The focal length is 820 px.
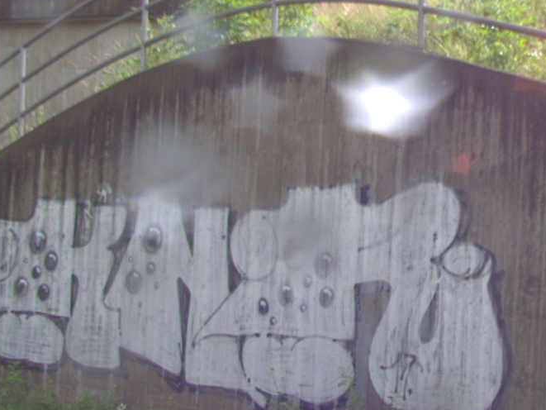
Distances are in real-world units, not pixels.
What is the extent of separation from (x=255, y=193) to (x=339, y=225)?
1046 millimetres

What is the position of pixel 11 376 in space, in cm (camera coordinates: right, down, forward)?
(-252, 163, 828)

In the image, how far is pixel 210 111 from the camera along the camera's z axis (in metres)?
8.52

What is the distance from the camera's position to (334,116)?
746 centimetres

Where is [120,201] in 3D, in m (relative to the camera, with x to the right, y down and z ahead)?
(-1.61, -0.03, 9.10)

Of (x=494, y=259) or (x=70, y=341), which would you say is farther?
(x=70, y=341)

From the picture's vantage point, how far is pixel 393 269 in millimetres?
6875

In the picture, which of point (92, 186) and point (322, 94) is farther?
point (92, 186)

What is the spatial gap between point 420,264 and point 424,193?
1.89ft

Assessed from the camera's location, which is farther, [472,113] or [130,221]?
[130,221]

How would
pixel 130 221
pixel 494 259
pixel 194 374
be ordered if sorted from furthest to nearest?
pixel 130 221
pixel 194 374
pixel 494 259

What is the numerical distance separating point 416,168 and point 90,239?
13.4 ft

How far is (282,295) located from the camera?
7.70 m

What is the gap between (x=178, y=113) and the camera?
875 cm

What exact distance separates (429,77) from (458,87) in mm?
293

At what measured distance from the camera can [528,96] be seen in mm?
6178

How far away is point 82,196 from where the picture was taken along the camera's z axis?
9404 millimetres

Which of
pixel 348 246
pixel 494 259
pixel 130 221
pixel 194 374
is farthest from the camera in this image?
pixel 130 221

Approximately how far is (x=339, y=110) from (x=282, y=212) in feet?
3.54

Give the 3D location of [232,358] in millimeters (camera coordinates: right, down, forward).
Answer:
(-381, 1434, 7963)

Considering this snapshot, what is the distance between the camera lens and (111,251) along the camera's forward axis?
913 cm

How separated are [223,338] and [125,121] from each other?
8.67ft

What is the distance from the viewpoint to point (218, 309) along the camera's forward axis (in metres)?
8.16
